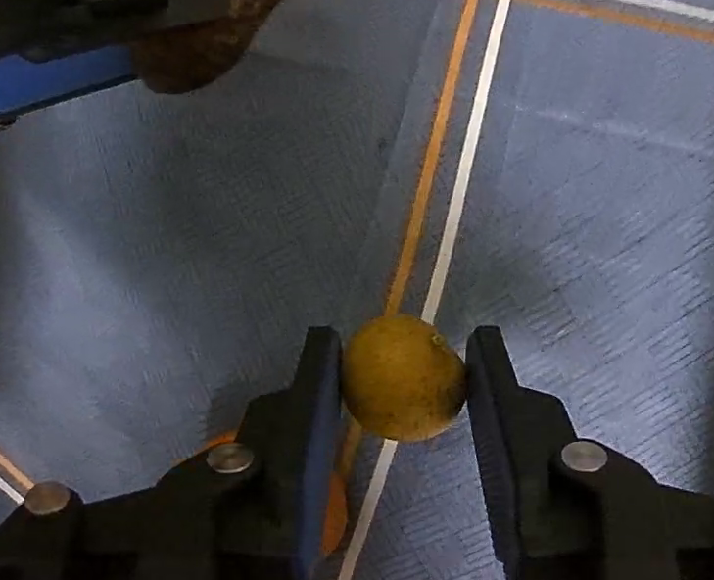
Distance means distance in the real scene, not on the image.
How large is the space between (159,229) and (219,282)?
29mm

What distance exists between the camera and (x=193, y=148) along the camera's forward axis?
0.181 meters

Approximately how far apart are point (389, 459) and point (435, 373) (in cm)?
4.6

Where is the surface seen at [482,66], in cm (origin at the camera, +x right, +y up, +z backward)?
(3.5, 6.2, -15.6)

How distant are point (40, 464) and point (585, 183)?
19.5cm

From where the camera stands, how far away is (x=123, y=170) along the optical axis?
18.9 cm

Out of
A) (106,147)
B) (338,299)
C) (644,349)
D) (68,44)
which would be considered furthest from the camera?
(106,147)

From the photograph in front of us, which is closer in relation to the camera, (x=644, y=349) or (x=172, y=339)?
(x=644, y=349)

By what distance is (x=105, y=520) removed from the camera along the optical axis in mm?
76

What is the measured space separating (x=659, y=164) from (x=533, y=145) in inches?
1.35

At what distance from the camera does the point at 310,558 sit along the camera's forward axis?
7.7 centimetres

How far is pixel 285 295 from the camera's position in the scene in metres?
0.165

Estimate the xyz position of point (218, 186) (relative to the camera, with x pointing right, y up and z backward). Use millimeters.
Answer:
(-42, 30, -176)

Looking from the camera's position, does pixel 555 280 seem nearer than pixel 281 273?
Yes

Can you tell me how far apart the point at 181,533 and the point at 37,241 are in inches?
6.55

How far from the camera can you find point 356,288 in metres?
0.159

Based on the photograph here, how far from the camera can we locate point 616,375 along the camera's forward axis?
0.445 ft

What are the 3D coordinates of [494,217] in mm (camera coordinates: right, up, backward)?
(35, 18, -150)

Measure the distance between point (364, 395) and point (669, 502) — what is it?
60 millimetres

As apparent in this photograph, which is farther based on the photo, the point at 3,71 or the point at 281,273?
the point at 281,273

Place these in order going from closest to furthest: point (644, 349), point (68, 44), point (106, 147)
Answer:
point (68, 44) → point (644, 349) → point (106, 147)

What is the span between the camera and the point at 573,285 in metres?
0.142

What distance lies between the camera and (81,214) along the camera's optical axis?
0.192 meters
